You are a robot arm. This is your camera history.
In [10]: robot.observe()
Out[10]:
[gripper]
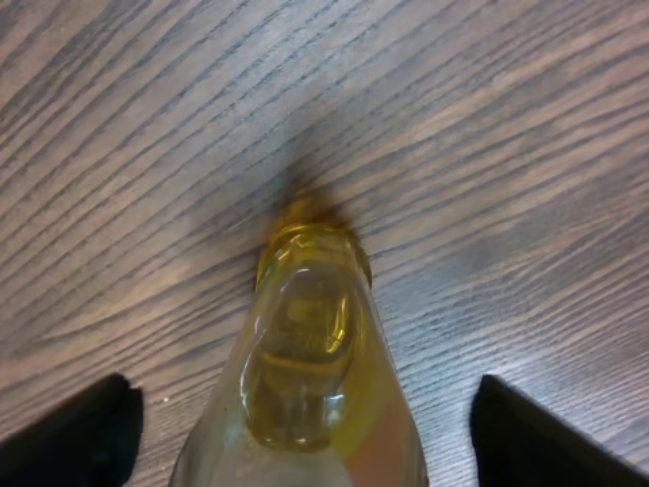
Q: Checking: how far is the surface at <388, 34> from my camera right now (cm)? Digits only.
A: 16.5
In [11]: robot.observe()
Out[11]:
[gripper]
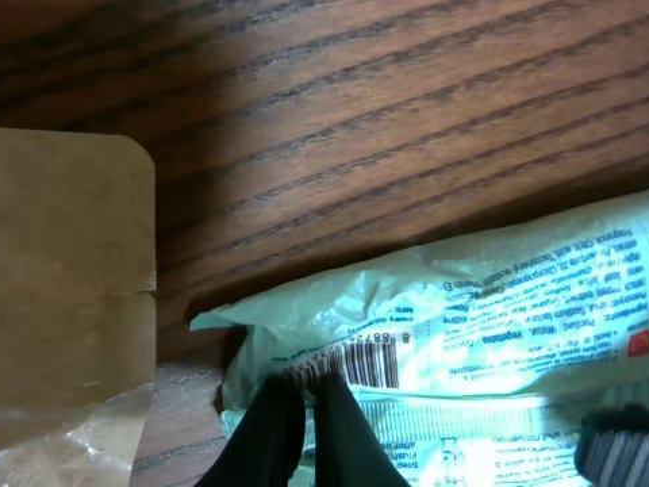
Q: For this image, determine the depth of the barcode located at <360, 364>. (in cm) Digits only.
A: 9.7
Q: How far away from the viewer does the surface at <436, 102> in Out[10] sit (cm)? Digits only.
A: 17.1
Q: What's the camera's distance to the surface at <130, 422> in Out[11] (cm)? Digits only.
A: 8.4
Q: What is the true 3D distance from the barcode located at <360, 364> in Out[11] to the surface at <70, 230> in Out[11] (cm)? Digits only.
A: 6.4
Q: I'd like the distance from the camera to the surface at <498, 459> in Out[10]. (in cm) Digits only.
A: 8.4
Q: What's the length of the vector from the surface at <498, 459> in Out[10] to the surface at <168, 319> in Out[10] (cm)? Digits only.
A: 14.9
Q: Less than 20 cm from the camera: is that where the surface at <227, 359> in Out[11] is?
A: yes
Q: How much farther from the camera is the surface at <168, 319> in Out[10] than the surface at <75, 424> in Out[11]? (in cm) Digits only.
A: 11.5
